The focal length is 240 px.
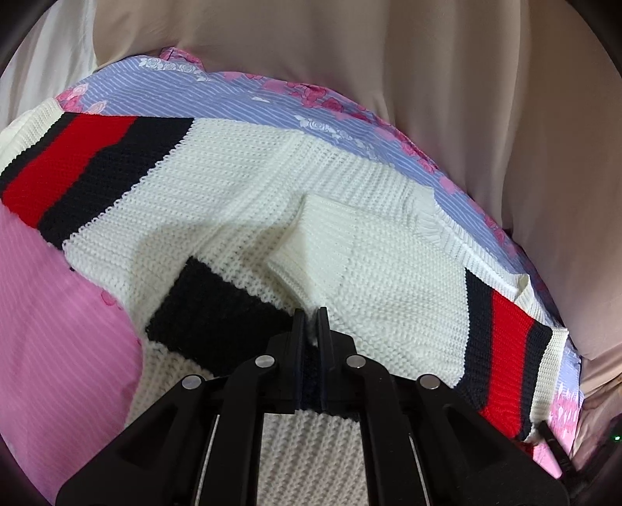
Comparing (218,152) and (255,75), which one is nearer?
(218,152)

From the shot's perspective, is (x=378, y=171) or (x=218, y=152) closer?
(x=218, y=152)

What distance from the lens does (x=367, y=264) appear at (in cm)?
15.2

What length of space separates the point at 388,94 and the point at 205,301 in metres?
0.35

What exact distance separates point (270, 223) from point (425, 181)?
23.7 cm

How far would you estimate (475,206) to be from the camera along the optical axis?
12.45 inches

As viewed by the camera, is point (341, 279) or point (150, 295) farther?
point (341, 279)

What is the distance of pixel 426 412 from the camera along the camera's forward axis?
0.05 m

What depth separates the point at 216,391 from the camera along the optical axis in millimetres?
66

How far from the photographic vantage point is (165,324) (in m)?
0.09

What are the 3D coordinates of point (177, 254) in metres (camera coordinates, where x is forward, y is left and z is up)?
(0.113, 0.070, 0.000)

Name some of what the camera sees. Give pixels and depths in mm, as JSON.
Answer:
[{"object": "bed", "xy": [241, 90], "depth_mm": 222}, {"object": "beige curtain", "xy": [447, 78], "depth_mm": 196}, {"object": "sweater", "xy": [241, 187], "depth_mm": 147}]

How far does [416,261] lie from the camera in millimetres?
173

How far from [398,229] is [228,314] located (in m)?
0.14

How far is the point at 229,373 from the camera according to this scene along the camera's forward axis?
96mm

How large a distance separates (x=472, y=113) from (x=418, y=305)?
257 millimetres

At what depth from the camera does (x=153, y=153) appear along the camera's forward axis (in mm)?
139

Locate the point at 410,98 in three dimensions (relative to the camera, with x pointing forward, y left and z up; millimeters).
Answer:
(259, -140, 217)
